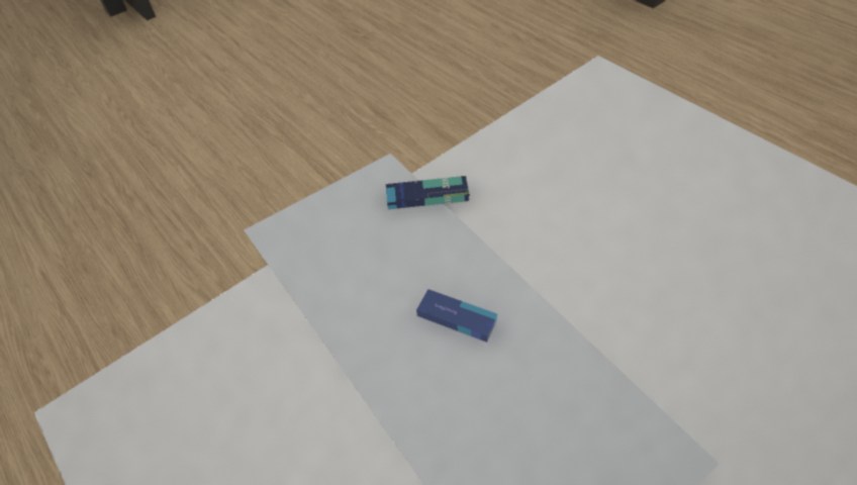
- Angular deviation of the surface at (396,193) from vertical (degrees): 90 deg
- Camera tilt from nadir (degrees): 39 deg
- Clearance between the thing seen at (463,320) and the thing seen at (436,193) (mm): 155 millimeters
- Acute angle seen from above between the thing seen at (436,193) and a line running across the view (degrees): 5 deg
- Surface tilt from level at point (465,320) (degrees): 1 deg
